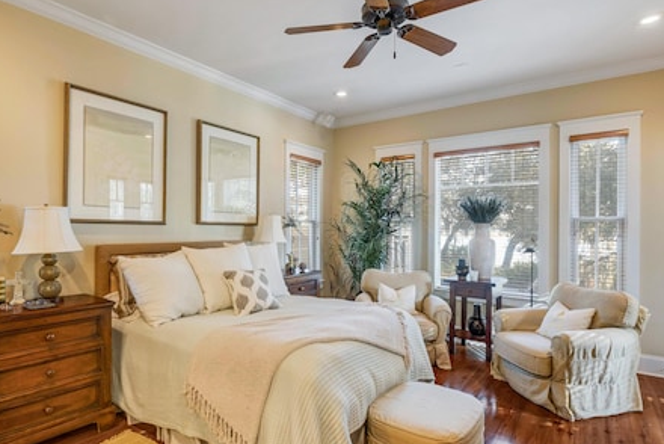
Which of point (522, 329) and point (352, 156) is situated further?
point (352, 156)

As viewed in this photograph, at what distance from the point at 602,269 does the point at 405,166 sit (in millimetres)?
2385

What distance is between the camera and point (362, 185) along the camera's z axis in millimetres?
5081

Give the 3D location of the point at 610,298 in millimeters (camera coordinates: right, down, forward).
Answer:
(2170, 608, 3172)

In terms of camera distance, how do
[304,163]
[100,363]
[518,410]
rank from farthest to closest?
[304,163], [518,410], [100,363]

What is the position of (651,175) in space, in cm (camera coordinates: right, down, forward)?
(294, -42, 382)

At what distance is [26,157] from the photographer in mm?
2518

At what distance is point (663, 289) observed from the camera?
373cm

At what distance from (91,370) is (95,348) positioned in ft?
0.48

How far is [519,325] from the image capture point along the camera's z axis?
11.5 feet

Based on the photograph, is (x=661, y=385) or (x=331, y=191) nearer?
(x=661, y=385)

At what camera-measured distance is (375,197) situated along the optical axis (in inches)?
192

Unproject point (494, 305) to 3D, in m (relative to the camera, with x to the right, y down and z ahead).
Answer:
(1.70, 0.90, 4.18)

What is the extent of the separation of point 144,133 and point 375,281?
107 inches

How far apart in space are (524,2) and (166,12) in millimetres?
2534

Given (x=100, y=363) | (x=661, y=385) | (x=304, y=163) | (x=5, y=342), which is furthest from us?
(x=304, y=163)

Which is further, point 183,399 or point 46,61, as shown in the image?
point 46,61

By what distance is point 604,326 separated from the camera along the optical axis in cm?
312

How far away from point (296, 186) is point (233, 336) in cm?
313

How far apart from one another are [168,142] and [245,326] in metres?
2.05

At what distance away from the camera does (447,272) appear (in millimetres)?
4864

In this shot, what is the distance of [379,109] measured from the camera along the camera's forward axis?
17.2 ft

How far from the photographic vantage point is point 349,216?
5.42 meters
